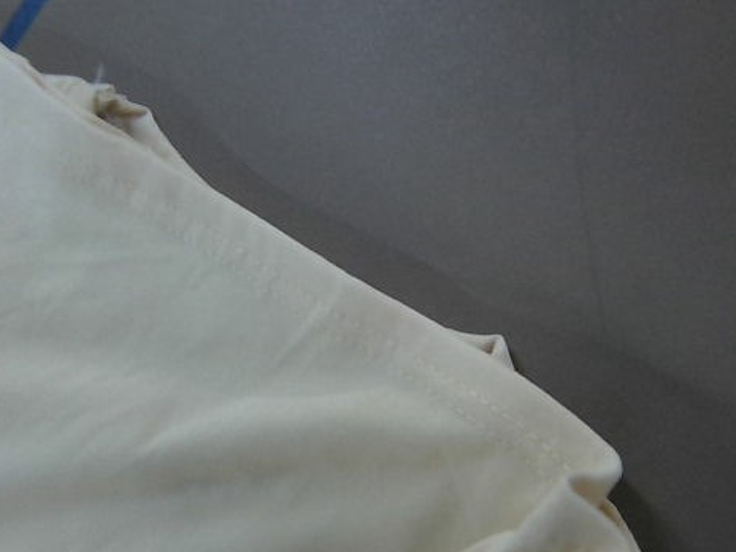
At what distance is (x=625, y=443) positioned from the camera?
0.637 feet

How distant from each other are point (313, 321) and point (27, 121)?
12.8cm

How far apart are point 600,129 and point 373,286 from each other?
0.082m

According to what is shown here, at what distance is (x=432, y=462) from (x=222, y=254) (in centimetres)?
9.6

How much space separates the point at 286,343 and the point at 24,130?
0.124 m

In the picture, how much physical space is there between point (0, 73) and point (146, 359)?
121 millimetres

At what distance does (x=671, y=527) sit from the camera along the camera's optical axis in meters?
0.187

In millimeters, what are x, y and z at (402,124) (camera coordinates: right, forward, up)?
(11, 234, 48)

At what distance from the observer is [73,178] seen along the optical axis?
0.866 ft

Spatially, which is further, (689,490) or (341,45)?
(341,45)

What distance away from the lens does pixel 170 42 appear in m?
0.270

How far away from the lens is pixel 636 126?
0.684ft

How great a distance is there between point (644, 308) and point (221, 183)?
0.143 metres

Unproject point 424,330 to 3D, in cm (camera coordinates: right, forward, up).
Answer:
(1.7, 21.4, -1.6)

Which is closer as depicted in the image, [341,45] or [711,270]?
[711,270]

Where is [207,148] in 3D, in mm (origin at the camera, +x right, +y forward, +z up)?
(-55, 258, 44)

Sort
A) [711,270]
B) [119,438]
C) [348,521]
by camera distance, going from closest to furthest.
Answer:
[711,270] < [348,521] < [119,438]

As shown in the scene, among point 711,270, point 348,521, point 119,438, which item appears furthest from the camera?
point 119,438

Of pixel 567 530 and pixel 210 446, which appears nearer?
pixel 567 530

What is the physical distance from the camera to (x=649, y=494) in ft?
0.623

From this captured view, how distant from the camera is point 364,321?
0.731ft

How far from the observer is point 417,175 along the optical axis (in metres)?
0.229

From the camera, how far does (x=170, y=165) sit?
9.95 inches
